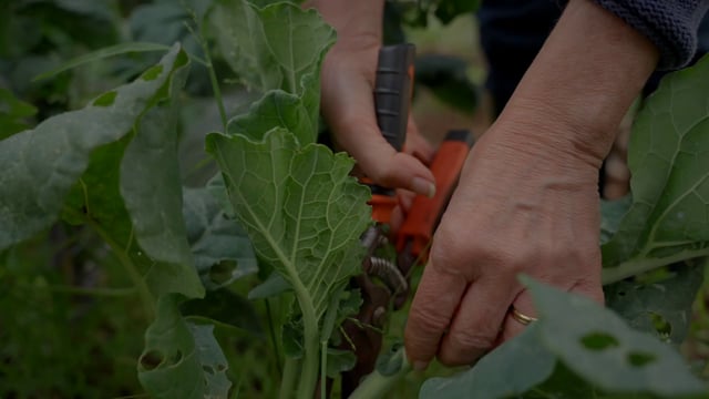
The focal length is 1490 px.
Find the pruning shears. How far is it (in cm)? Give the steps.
Position in the image: (386, 201)
Opposite edges: (346, 394), (412, 44)
Span in the image = sqrt((412 - 346)^2 + (394 - 44)^2) = 356 px
True span: about 18.5 cm
Distance from the camera = focal length * true span / span in the image = 1490 * 18.5 / 356 = 77.4 cm
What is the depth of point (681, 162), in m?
0.712
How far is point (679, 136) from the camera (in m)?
0.711
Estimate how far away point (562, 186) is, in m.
0.659
